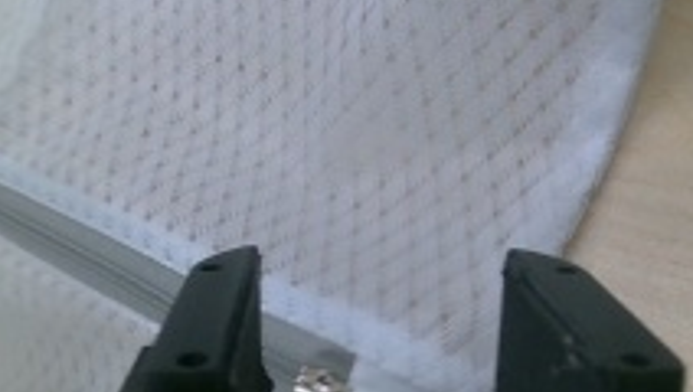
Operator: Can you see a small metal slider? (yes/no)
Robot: Yes
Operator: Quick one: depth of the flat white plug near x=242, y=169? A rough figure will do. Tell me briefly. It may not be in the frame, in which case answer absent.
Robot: absent
